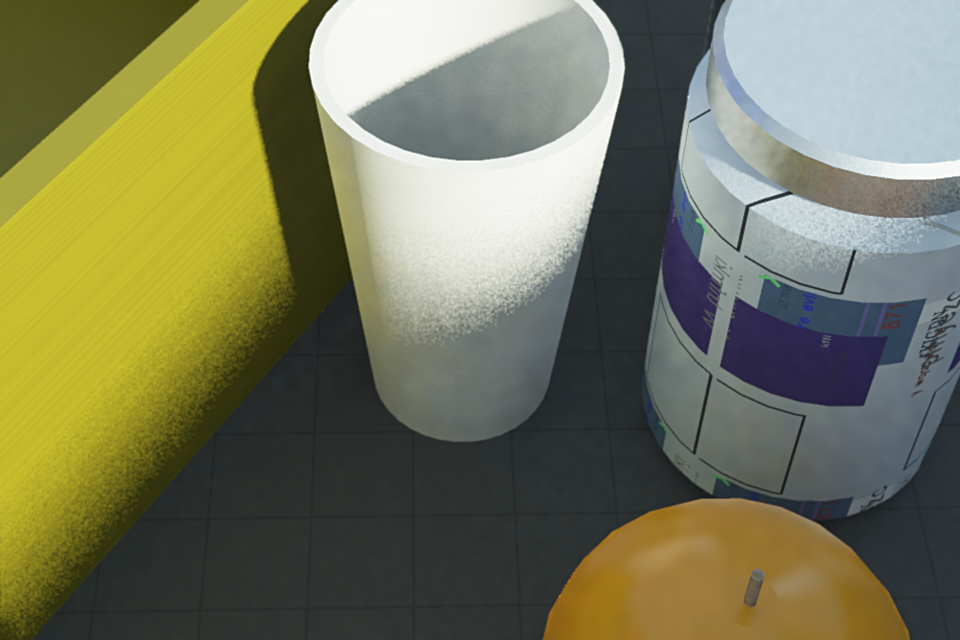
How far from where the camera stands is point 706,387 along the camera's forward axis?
1.239 ft

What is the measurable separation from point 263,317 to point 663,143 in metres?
0.142

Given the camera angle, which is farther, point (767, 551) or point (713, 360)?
point (713, 360)

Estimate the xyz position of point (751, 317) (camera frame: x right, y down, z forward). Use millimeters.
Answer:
(58, -1, 350)

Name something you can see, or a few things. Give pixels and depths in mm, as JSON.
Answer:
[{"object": "cup", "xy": [465, 228], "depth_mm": 343}]

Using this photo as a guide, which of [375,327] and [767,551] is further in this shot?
[375,327]

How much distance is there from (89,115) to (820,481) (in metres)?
0.188

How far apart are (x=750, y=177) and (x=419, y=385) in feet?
0.359

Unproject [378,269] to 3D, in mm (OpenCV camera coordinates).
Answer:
(-23, -11, 368)

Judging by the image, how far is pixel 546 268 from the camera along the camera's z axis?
36.6cm

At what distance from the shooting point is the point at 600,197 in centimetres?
47.4

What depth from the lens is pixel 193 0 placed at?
0.520 metres

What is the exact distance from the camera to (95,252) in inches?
13.17

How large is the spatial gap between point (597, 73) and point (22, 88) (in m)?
0.213

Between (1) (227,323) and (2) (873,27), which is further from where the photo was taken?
(1) (227,323)

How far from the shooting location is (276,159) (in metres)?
0.385

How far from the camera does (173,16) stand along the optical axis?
515 millimetres

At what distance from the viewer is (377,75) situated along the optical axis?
0.378 meters
